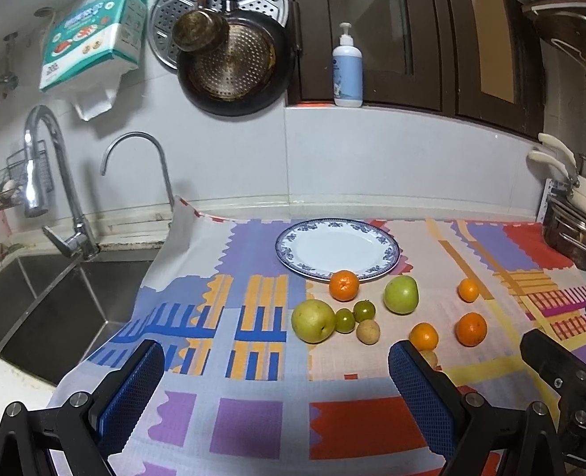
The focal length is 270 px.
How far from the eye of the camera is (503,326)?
286 mm

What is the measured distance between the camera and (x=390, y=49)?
1.608ft

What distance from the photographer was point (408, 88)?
0.518 metres

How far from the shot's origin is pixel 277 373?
0.257 meters

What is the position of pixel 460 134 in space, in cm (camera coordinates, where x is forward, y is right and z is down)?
(49.3, 37.3, -23.8)

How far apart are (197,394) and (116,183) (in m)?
0.555

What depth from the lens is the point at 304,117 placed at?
500mm

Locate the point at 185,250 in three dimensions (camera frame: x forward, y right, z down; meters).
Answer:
(0.502, -0.209, 0.022)

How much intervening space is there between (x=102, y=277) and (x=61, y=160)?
295 mm

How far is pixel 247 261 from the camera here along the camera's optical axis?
45.9cm

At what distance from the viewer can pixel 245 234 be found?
0.546m

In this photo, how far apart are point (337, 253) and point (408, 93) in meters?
0.411

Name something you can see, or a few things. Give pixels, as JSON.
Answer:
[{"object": "sink", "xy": [35, 310]}]

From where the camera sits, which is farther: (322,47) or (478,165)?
(478,165)

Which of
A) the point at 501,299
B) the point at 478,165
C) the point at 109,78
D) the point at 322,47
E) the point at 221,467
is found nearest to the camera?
the point at 221,467

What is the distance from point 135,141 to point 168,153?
9.2cm

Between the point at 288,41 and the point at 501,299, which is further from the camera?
the point at 288,41

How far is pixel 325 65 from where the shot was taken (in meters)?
0.505
